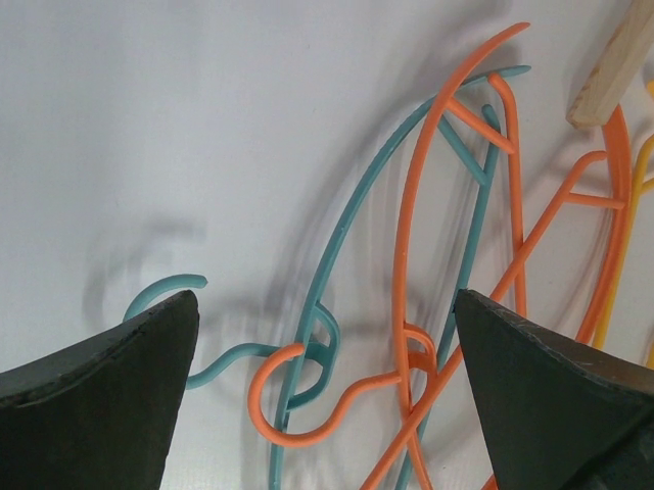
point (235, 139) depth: 233 mm
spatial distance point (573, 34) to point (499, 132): 91 mm
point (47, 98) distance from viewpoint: 206 mm
